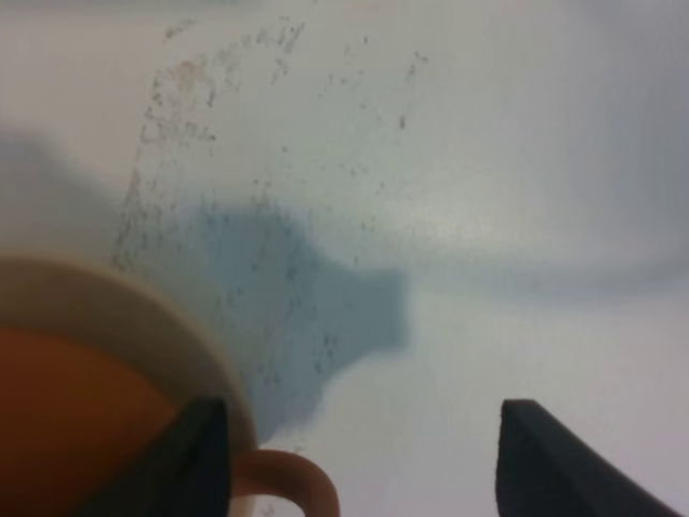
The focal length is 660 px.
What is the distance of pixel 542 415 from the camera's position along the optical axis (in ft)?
0.355

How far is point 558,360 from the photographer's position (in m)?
0.165

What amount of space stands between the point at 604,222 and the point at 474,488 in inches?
2.93

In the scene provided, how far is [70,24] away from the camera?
140mm

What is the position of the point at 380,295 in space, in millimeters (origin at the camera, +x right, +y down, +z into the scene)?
(9, 9, 158)

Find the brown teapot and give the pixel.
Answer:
(74,422)

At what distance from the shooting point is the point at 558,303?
16.3 cm

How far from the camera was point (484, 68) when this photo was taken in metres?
0.151

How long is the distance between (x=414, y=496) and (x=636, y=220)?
88 mm

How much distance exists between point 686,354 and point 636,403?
0.058ft

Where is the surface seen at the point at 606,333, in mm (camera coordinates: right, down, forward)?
(65, 19, 165)

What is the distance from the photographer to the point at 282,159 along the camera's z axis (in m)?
0.150

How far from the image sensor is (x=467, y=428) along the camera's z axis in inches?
6.55

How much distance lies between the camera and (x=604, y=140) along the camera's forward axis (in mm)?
157
